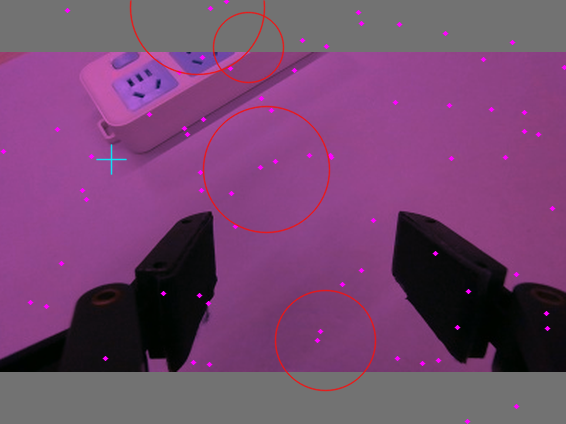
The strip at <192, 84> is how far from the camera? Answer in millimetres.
About 188 millimetres.

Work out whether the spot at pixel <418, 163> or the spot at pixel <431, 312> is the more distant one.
The spot at pixel <418, 163>.

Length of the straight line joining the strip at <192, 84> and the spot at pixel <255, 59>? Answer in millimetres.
About 45 millimetres.

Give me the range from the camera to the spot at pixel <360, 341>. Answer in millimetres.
About 148 millimetres.

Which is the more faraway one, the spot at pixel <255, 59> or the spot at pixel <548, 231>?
The spot at pixel <255, 59>.

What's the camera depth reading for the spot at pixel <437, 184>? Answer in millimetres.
About 179 millimetres.

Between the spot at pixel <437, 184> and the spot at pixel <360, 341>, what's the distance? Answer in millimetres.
About 99 millimetres.

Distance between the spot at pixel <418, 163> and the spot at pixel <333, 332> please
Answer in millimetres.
About 111 millimetres.

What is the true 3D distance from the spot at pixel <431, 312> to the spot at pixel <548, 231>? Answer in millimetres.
About 131 millimetres.

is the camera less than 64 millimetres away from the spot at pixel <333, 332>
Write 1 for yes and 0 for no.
0

